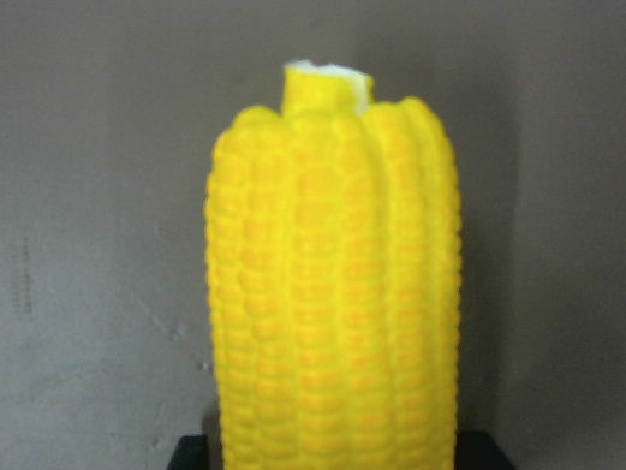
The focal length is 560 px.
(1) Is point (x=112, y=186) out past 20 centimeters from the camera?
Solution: Nope
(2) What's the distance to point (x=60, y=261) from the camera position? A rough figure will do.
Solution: About 14 centimeters
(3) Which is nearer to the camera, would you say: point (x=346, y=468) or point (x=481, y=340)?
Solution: Point (x=346, y=468)
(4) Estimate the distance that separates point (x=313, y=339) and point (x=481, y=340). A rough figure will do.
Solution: About 6 centimeters
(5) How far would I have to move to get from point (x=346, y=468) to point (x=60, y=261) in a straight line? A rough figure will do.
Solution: About 9 centimeters
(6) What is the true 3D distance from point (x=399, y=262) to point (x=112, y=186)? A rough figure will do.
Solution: About 8 centimeters
